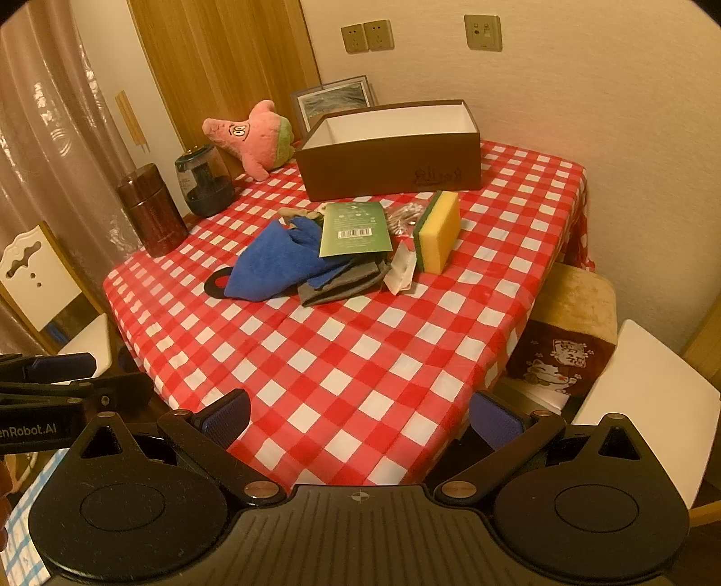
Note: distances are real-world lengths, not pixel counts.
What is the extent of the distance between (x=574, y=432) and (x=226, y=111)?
963 millimetres

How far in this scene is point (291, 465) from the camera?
304mm

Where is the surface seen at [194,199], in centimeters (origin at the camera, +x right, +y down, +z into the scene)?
(-38.5, -26.2, 68.9)

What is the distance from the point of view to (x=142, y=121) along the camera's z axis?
2.520 feet

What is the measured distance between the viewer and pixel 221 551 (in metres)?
0.039

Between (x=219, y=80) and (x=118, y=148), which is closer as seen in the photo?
(x=219, y=80)

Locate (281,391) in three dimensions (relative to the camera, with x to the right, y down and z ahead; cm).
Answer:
(-8.9, 9.0, 37.0)

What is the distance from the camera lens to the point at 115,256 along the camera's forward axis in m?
1.338

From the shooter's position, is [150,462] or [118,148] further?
[118,148]

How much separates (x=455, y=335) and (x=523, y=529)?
0.342m

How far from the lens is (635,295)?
26.67 inches

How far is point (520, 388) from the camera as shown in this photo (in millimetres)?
745

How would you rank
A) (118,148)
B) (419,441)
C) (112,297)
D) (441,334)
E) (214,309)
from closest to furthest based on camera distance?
(419,441) → (441,334) → (214,309) → (112,297) → (118,148)

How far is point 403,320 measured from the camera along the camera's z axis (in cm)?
40.6

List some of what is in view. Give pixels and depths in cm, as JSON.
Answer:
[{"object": "yellow-green sponge", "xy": [440, 230], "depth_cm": 40.9}, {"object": "green packet", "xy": [354, 228], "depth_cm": 47.4}, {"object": "open brown box", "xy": [392, 167], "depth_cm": 56.8}, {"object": "blue cloth", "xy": [275, 262], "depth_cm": 45.5}, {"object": "cushioned stool", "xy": [568, 329], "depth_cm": 57.2}, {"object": "pink star plush", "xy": [255, 135], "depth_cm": 72.5}]

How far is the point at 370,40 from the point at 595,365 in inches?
38.75

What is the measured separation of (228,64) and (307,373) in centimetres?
82.8

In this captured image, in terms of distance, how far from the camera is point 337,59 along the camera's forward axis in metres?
0.807
